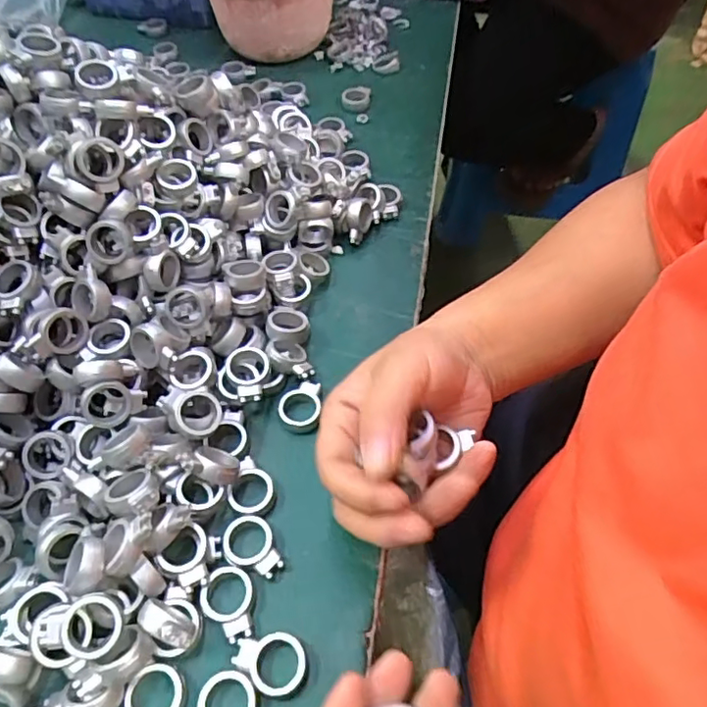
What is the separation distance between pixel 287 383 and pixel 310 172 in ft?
0.559

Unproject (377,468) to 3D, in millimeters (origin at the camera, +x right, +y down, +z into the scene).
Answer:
(10, 47, 246)

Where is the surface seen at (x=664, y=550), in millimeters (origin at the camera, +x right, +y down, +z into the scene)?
(105, 66, 205)

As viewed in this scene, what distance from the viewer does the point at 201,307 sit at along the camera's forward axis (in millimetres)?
354

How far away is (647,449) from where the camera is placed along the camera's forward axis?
0.228 m

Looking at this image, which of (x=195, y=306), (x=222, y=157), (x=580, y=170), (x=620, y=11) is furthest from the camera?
(x=580, y=170)

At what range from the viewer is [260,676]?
273mm

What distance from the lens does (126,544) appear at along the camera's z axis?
0.276 m

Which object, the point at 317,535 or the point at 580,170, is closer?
the point at 317,535

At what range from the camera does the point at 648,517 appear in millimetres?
217

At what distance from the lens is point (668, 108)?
5.158 ft

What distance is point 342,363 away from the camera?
0.385 m

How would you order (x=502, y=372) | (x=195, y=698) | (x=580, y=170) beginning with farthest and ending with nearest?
(x=580, y=170) → (x=502, y=372) → (x=195, y=698)

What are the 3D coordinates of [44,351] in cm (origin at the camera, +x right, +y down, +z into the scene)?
(-17.6, -0.1, 32.5)

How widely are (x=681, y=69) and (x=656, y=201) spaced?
1596 millimetres

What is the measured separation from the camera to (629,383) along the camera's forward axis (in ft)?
0.811

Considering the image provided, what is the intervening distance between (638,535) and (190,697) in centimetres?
20.7

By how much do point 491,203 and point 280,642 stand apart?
1.037m

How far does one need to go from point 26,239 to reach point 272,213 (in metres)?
0.156

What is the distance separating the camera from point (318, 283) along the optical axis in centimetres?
41.6

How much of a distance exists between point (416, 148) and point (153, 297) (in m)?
0.271

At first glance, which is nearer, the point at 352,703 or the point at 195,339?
the point at 352,703

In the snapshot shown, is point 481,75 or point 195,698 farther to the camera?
point 481,75
